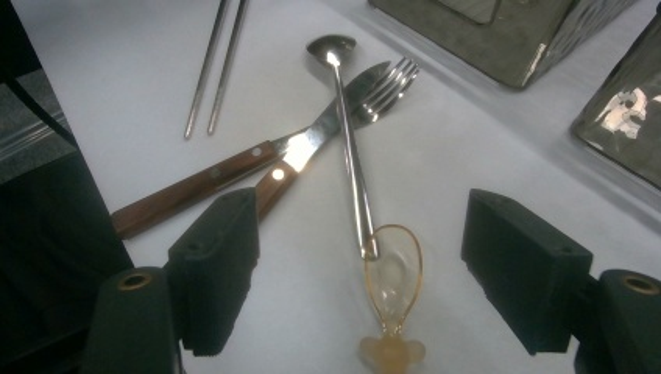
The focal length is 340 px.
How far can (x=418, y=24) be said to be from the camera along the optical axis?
249 mm

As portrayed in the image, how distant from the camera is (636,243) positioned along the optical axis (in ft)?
0.543

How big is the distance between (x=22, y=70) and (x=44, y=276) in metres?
1.276

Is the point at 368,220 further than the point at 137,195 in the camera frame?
No

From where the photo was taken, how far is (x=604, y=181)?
0.184 meters

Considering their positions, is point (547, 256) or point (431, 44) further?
point (431, 44)

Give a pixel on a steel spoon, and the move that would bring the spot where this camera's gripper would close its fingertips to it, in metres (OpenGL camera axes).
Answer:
(348, 156), offset (0.002, 0.024, -0.086)

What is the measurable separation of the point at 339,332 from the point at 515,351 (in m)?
0.077

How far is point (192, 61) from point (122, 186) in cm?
11.4

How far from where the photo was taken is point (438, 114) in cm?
21.7

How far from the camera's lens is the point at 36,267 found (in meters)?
0.240

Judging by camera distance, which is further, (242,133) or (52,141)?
(52,141)

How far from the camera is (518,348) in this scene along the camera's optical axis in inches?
5.80

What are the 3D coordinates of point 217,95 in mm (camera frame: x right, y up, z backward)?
(-80, 65, -239)

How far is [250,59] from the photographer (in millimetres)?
259

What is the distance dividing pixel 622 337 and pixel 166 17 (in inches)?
13.88

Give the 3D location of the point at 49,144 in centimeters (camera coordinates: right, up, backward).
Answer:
(-91.5, 14.0, -109.5)

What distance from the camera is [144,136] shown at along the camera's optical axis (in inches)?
8.92
